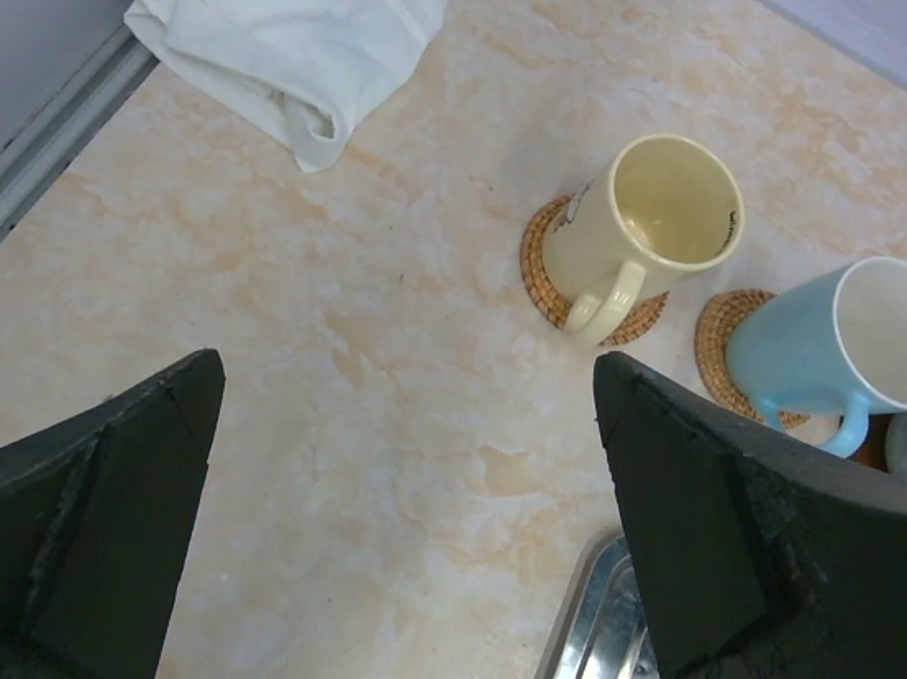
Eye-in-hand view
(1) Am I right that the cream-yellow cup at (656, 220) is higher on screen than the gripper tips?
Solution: Yes
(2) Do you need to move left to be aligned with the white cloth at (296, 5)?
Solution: Yes
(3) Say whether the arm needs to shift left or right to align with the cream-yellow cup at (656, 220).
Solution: right
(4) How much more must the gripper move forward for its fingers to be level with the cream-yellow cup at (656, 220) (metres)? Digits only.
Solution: 0.222
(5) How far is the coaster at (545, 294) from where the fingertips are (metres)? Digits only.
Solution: 0.283
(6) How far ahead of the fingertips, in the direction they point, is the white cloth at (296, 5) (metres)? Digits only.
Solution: 0.337
